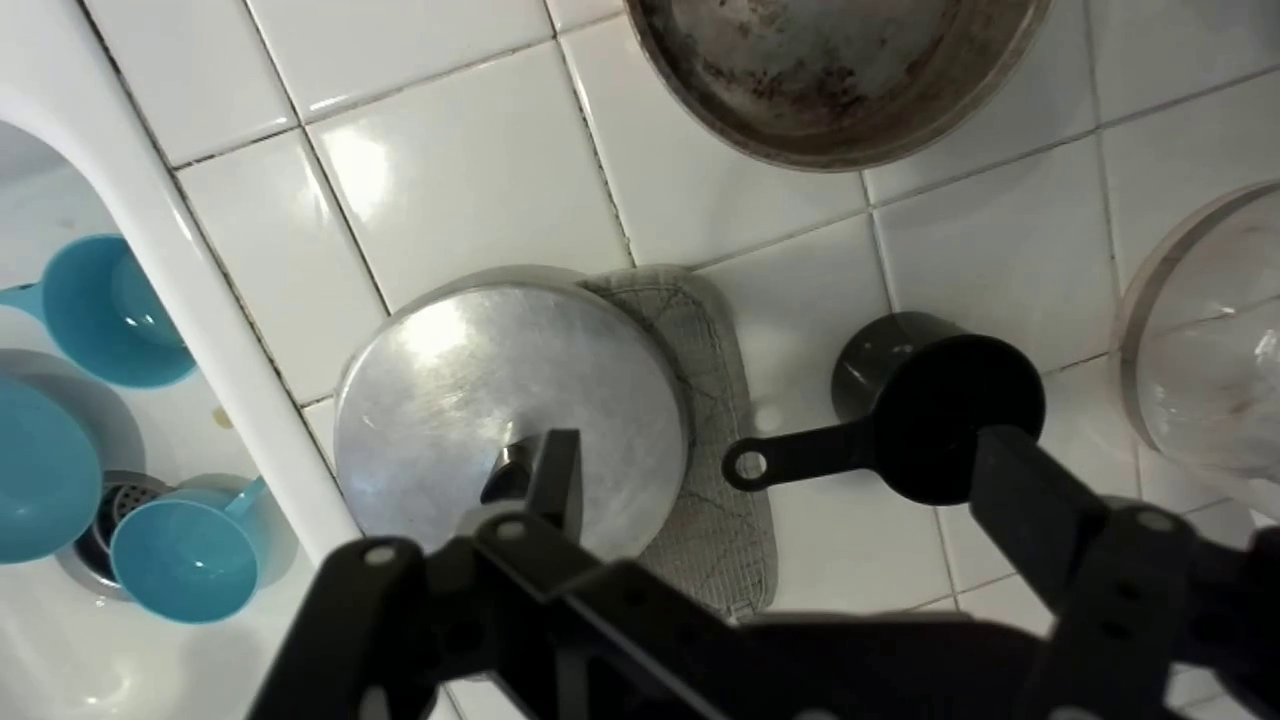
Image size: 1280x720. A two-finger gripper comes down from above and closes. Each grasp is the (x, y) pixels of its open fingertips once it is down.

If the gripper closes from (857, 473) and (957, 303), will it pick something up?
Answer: Yes

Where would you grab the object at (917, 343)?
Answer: [[834, 338], [892, 500]]

